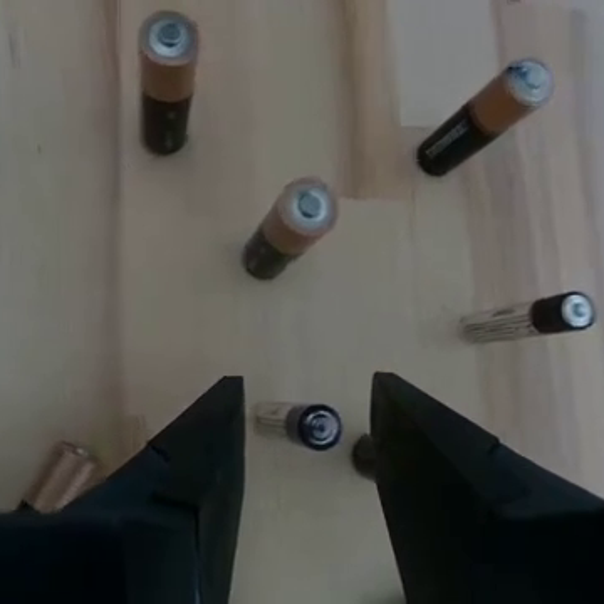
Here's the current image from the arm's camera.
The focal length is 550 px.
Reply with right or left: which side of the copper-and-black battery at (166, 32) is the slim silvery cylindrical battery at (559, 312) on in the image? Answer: right
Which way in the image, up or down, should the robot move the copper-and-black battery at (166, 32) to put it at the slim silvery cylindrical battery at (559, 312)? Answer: down
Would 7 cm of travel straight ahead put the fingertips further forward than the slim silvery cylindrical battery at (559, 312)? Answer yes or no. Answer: yes
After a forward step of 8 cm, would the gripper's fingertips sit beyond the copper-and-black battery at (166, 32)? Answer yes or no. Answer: yes
